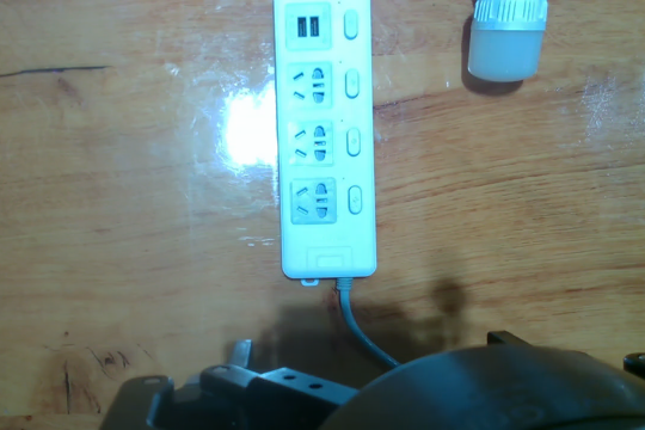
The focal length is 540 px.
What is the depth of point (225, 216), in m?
0.426
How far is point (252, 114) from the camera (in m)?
0.423
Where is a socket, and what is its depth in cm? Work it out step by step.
Pixel: (314, 191)
Edge pixels: (292, 201), (336, 201)
Size in the image = 336 - 292 = 44 px
True size ≈ 3.2 cm
Distance from the camera = focal length × true size / size in the image = 540 × 3.2 / 44 = 39.3 cm
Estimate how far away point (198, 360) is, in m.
0.429
